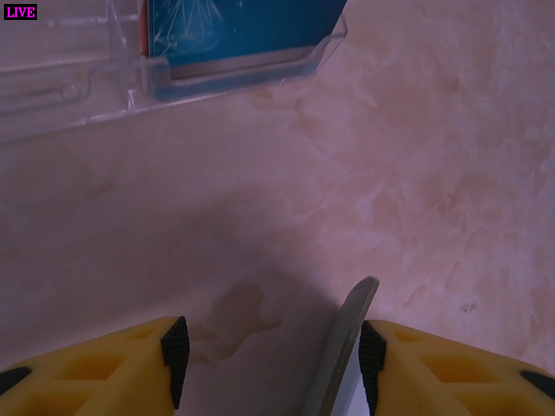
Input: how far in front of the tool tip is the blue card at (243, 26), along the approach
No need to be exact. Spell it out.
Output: Eight centimetres
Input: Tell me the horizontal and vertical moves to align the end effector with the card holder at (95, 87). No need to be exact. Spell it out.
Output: Left: seven centimetres and up: six centimetres
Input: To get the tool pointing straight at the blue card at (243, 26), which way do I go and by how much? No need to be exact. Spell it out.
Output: Left: one centimetre and up: eight centimetres
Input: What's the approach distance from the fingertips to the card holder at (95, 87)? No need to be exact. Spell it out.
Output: Seven centimetres
